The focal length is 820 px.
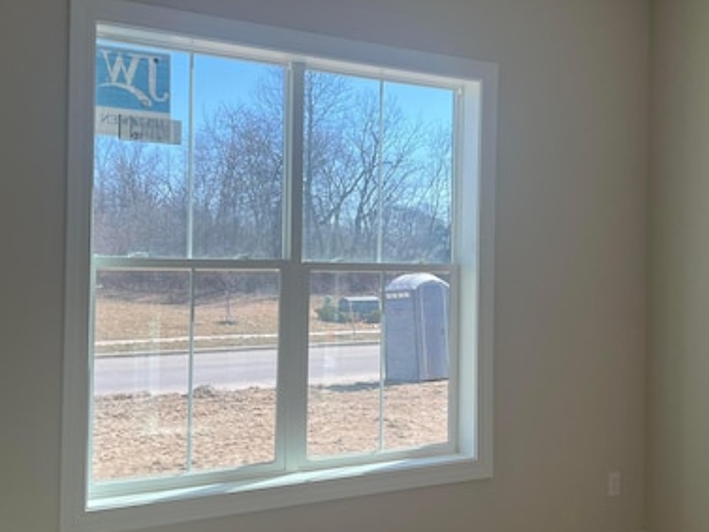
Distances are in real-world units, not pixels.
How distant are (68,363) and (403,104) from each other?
5.62ft

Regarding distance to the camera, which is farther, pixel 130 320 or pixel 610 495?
pixel 610 495

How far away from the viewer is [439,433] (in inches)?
142

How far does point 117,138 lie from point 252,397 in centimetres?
108

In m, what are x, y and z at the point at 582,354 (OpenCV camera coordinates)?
(1.08, 0.42, 3.89)

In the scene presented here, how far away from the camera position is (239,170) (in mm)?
3143

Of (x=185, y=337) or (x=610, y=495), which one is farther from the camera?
(x=610, y=495)

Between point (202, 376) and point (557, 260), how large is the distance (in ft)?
5.71

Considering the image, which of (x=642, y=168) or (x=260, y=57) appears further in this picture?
(x=642, y=168)

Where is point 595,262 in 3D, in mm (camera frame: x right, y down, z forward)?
(1157, -18, 3928)

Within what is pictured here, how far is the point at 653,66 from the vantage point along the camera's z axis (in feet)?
13.4

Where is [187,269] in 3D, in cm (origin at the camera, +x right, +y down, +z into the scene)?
(-61, 1, 304)

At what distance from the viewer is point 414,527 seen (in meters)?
3.43

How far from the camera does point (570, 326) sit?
12.7ft

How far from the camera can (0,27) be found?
265cm

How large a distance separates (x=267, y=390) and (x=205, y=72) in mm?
1226

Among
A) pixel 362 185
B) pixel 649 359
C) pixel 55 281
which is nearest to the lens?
pixel 55 281

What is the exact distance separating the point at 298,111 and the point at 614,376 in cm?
203

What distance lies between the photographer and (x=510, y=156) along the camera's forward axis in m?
3.68

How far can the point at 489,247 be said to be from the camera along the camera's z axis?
361 cm

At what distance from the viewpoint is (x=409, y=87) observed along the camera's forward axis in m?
3.53

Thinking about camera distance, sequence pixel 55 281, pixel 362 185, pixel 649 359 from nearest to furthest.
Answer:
pixel 55 281 → pixel 362 185 → pixel 649 359

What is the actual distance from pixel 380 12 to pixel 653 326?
205cm
